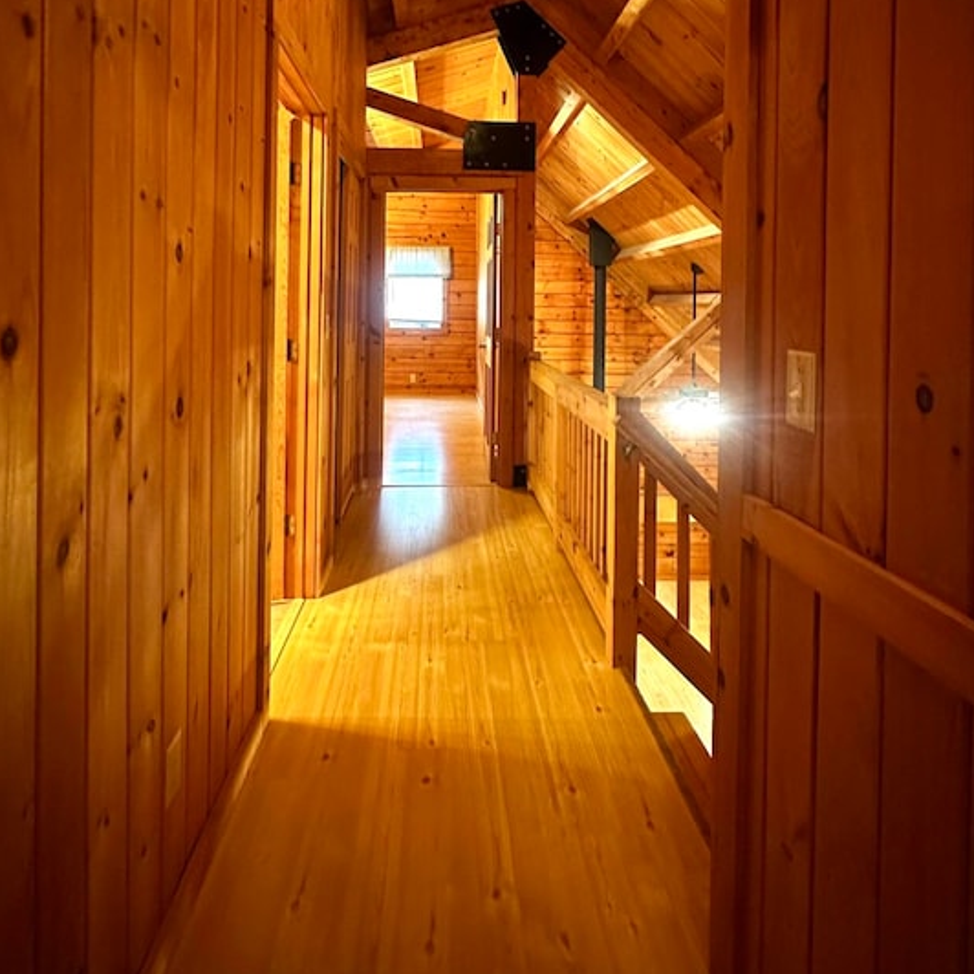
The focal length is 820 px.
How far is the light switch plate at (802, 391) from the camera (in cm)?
109.5
